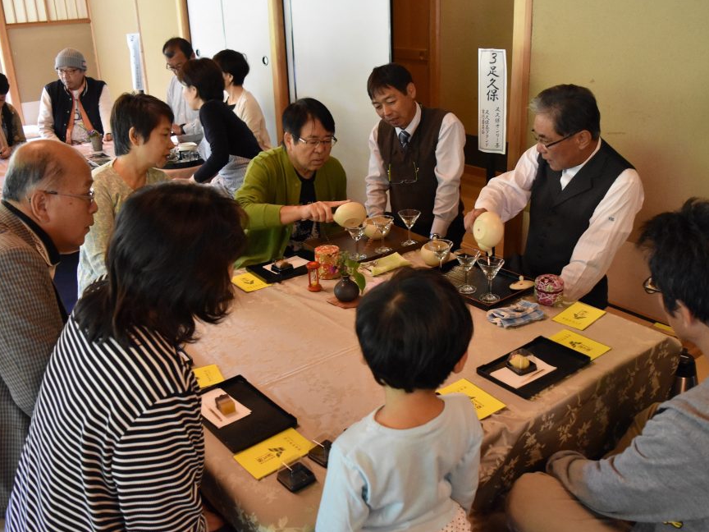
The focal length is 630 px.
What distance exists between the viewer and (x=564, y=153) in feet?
7.35

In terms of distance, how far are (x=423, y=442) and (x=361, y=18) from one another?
140 inches

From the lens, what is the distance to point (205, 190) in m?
1.15

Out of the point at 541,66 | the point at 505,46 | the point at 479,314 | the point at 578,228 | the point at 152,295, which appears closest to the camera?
the point at 152,295

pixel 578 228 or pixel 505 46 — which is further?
pixel 505 46

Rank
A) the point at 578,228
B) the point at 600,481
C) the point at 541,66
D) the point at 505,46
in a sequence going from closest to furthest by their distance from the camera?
the point at 600,481, the point at 578,228, the point at 541,66, the point at 505,46

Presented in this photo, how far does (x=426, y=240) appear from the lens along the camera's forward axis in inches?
99.9

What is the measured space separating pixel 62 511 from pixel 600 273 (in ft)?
5.97

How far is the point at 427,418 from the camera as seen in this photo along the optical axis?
111cm

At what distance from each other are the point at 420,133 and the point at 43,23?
5.96 m

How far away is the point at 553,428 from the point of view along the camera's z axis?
59.3 inches

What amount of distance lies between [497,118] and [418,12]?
272cm

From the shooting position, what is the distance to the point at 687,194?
250 cm

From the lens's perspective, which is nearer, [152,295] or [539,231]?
[152,295]

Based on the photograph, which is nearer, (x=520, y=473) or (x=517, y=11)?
(x=520, y=473)

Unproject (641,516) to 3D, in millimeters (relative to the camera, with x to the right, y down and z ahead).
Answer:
(572, 500, 1242)

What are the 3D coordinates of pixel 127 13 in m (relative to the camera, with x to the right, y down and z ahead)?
(-2.47, -2.75, 6.93)

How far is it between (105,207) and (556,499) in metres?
1.74

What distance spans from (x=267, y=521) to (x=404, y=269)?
53 cm

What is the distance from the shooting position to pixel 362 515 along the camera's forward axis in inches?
42.0

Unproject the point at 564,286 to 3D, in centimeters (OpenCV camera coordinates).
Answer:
(67, 6, 201)

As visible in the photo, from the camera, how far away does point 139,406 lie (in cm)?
103

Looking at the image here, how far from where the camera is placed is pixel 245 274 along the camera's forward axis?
2262 millimetres
